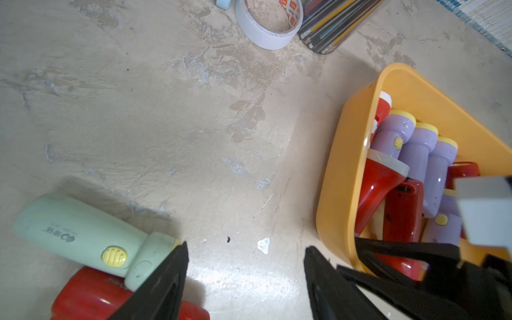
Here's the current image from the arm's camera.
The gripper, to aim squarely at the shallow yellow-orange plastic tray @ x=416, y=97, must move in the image up.
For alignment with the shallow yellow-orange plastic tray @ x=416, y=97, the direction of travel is right.
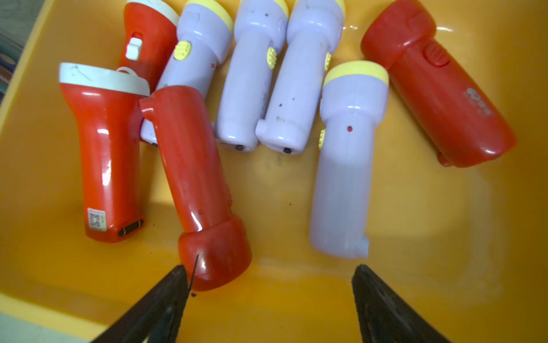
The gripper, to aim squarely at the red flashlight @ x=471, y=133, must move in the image up.
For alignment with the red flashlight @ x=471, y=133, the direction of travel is right.
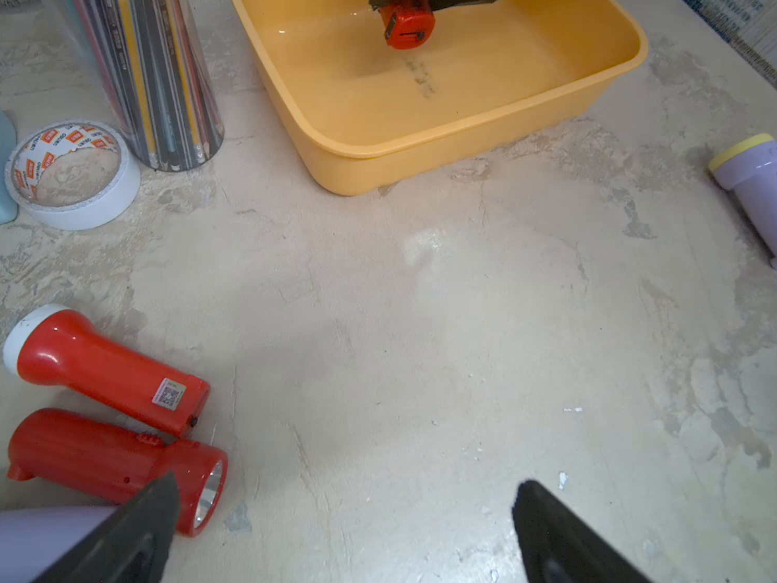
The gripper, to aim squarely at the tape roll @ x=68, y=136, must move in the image up.
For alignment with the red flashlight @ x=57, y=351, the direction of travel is left.
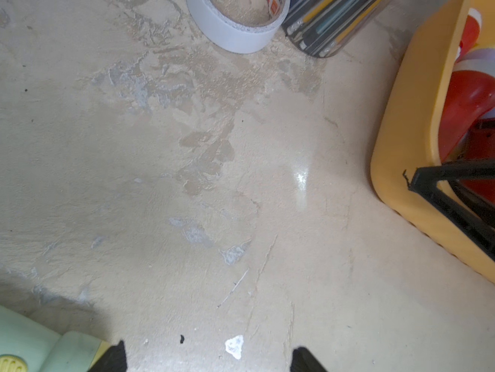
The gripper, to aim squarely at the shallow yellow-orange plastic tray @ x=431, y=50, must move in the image up.
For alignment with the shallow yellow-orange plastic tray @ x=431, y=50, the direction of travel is right.
